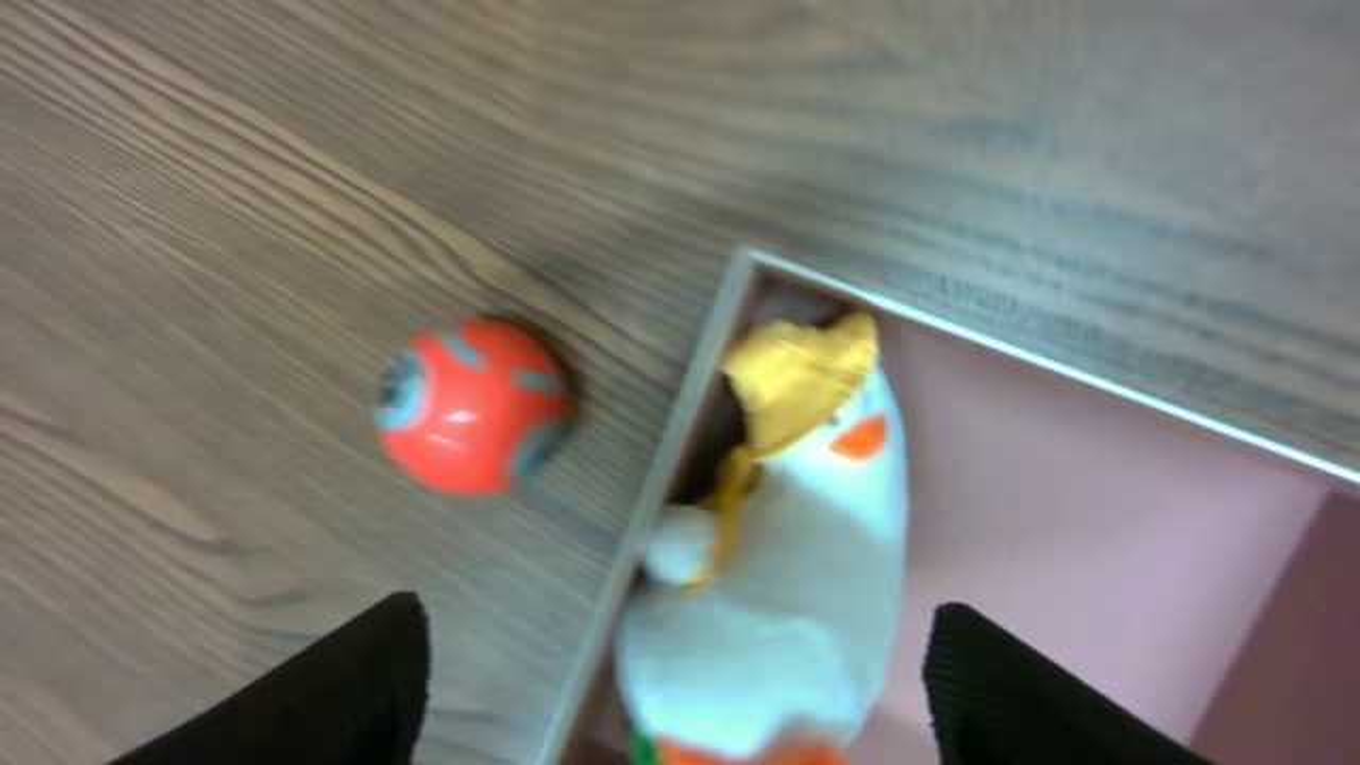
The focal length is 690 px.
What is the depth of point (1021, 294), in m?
0.23
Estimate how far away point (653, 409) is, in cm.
24.9
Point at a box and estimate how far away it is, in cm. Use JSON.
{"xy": [1127, 528], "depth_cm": 22.4}
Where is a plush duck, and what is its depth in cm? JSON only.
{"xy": [757, 627], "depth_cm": 17.8}
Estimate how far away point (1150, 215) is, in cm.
21.6
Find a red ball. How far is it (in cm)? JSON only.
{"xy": [470, 415], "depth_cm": 20.3}
